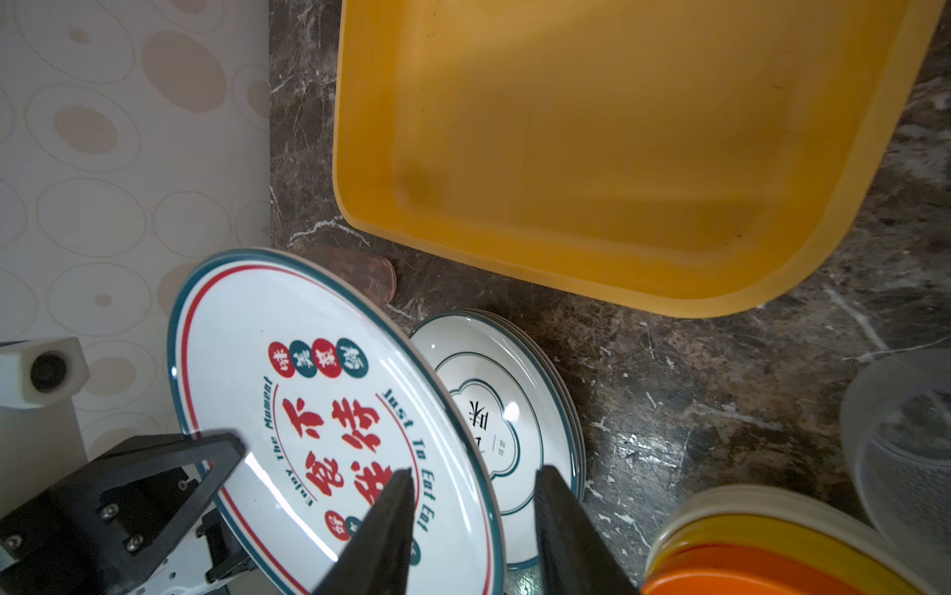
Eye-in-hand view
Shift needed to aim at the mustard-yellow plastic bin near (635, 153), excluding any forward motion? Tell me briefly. 107 millimeters right and 67 millimeters up.
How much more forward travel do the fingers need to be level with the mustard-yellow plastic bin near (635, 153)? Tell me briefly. 170 millimeters forward.
